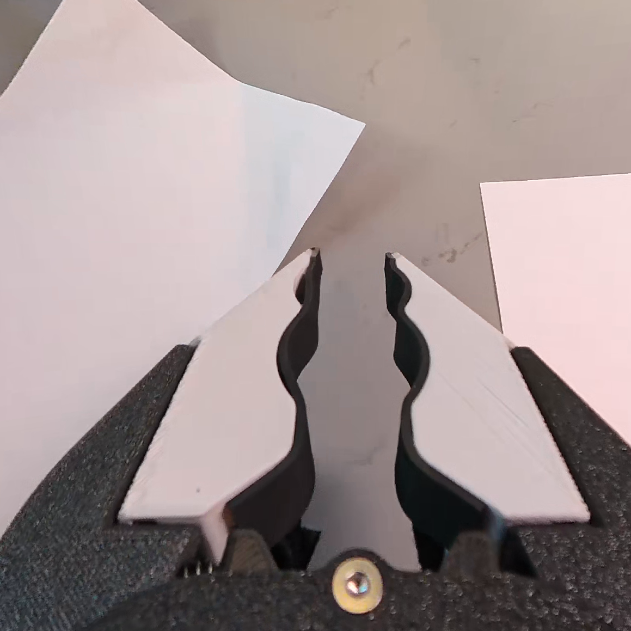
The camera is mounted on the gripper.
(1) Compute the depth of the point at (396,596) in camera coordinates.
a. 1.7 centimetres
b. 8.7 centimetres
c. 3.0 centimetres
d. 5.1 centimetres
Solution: d
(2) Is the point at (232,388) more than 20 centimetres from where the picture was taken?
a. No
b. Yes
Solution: a
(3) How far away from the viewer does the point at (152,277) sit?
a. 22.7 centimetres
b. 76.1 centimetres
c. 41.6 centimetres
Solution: a
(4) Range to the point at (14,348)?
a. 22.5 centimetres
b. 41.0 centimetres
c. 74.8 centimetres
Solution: a
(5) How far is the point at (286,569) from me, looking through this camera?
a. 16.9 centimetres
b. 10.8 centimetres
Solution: a
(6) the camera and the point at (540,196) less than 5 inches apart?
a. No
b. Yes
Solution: a
